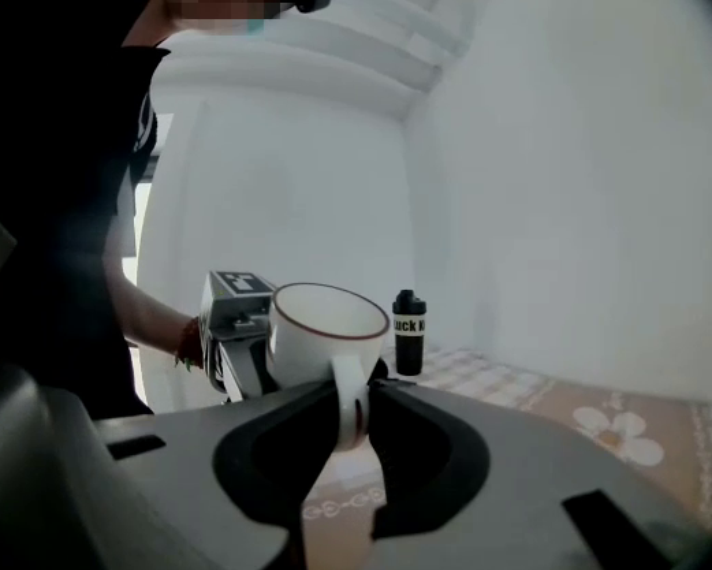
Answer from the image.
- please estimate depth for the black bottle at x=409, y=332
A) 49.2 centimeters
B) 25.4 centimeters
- A) 49.2 centimeters
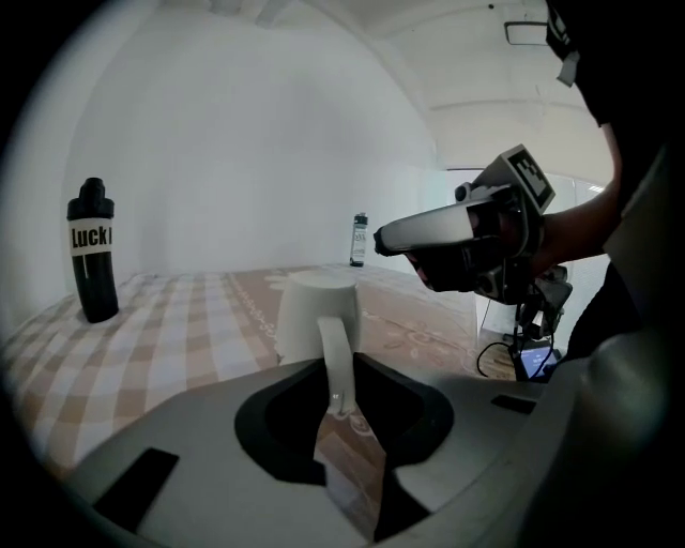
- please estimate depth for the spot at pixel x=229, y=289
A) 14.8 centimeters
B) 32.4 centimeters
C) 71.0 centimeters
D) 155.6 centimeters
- B) 32.4 centimeters
